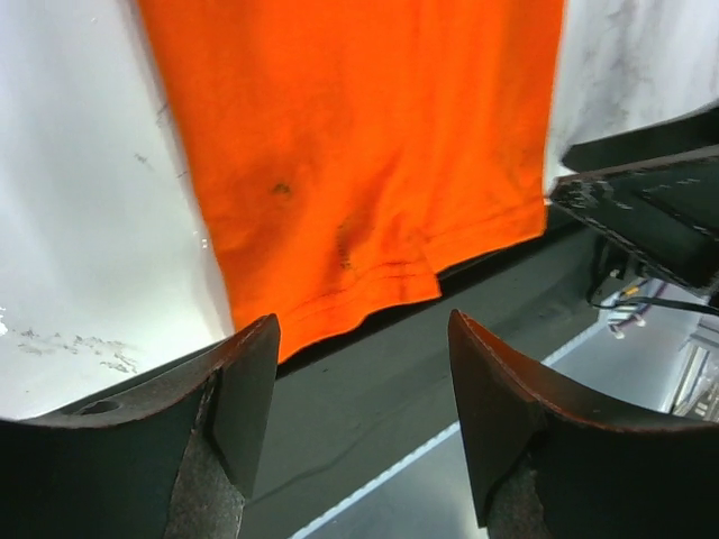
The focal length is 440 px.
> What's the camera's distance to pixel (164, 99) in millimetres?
142 millimetres.
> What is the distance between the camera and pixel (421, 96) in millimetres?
196 millimetres.
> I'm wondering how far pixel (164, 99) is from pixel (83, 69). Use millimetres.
23 millimetres.
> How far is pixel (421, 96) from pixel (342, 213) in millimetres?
64 millimetres.
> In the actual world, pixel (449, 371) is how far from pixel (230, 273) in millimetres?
180 millimetres.
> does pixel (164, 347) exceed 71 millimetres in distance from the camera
Yes.
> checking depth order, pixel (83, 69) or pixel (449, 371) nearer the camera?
Pixel (83, 69).
